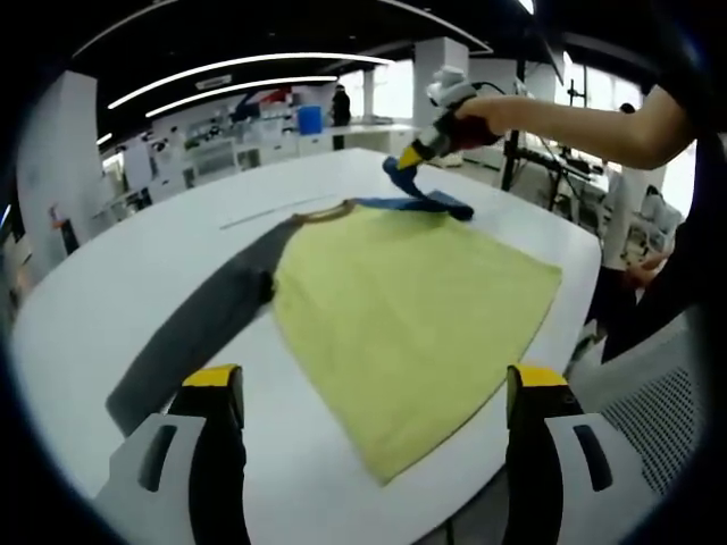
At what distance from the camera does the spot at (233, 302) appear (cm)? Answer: 26.1
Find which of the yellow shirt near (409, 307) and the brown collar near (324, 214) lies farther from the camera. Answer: brown collar
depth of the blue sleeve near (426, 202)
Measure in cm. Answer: 45.7
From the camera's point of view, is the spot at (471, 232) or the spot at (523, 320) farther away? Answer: spot at (471, 232)
